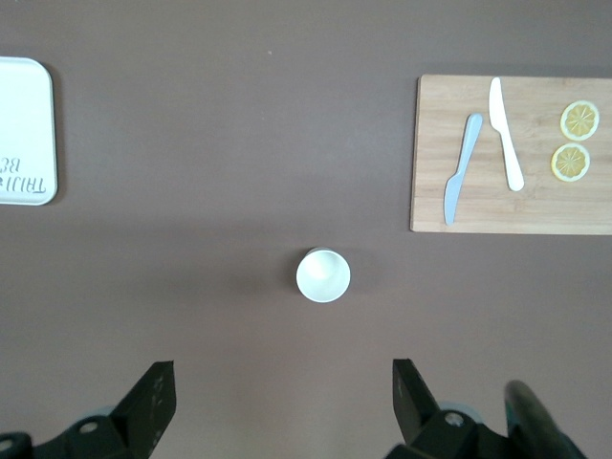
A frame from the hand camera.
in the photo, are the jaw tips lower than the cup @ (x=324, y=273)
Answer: Yes.
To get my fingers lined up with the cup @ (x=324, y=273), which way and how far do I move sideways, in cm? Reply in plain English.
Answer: To line the gripper up with the cup @ (x=324, y=273), it needs to move 4 centimeters right.
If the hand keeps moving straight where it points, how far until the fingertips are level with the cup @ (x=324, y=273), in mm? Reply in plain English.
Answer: Moving straight along its axis, the tool tip reaches the level of the cup @ (x=324, y=273) after 373 millimeters.
